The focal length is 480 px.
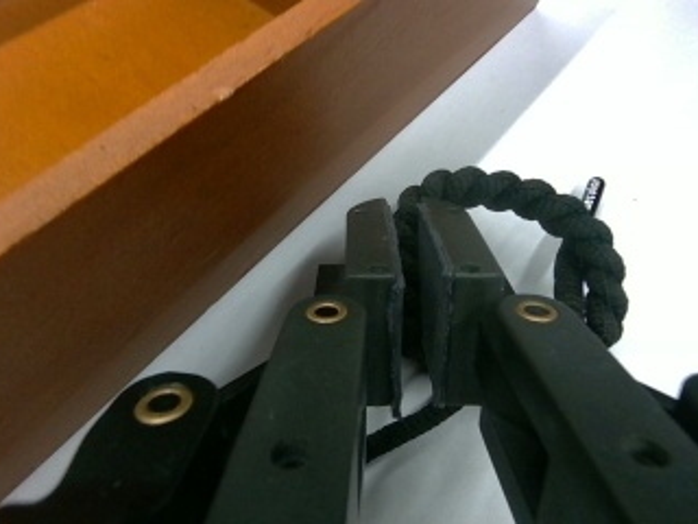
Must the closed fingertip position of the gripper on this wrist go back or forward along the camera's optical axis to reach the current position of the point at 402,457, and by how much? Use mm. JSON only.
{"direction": "back", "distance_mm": 17}

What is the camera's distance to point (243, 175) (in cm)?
8.6

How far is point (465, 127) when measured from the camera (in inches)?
5.36

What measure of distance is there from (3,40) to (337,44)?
11.9cm

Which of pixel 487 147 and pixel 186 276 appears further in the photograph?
pixel 487 147

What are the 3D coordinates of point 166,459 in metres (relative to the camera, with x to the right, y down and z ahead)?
(-0.020, 0.022, 0.053)

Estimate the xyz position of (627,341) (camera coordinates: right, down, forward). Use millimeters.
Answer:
(64, 18, 106)

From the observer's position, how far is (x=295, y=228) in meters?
0.118

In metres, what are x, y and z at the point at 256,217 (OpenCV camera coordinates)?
(-0.019, -0.009, 0.100)

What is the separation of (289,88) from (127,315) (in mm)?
49

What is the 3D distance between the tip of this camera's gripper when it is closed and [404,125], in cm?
4.7

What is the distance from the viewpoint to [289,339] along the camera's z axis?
0.068m

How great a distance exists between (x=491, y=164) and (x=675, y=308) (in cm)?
5.8

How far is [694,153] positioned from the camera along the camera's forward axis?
13.3 centimetres

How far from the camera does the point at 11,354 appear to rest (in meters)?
0.069

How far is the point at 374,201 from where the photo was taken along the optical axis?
0.370 ft

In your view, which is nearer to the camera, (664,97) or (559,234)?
(559,234)

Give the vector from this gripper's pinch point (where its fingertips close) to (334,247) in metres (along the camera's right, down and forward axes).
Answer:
(-0.018, -0.006, 0.005)

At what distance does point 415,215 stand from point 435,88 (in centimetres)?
5.3

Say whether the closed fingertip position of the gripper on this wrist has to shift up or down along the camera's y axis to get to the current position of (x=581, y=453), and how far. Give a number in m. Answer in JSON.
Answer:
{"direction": "down", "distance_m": 0.018}

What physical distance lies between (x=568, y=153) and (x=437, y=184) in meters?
0.054

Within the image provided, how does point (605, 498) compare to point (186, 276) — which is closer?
point (605, 498)

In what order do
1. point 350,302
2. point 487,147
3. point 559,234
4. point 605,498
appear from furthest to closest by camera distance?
point 487,147
point 559,234
point 350,302
point 605,498

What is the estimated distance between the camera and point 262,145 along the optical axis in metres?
0.085

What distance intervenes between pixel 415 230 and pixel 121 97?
9.5cm

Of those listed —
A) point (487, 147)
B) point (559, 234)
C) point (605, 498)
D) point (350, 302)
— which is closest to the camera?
point (605, 498)

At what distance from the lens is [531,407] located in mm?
60
